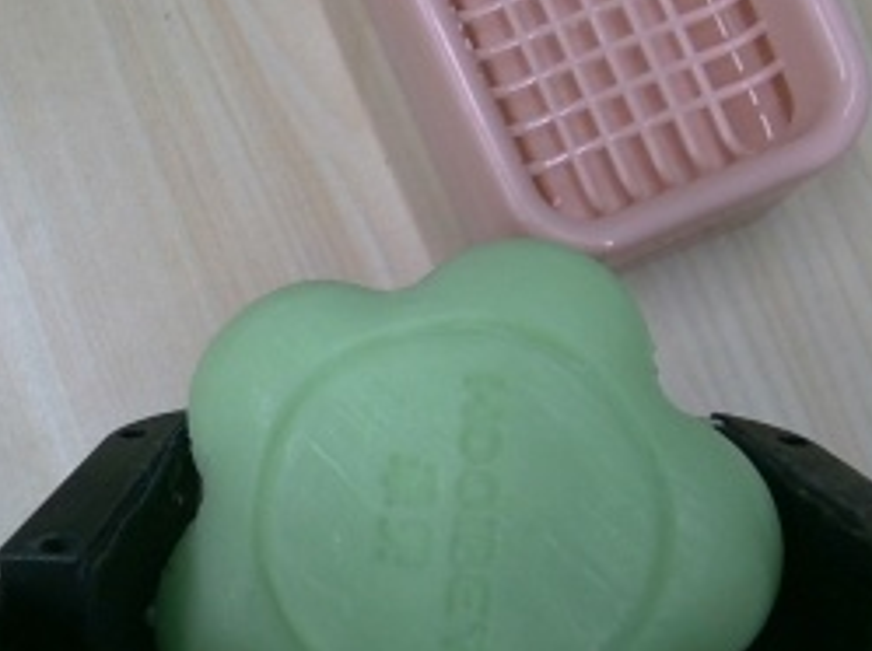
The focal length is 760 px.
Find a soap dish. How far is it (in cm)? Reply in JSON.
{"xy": [628, 106], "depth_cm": 17.6}
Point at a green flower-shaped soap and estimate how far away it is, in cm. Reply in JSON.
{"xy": [474, 565], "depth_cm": 6.9}
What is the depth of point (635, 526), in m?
0.070
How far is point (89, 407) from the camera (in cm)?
18.4
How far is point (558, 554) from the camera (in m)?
0.069
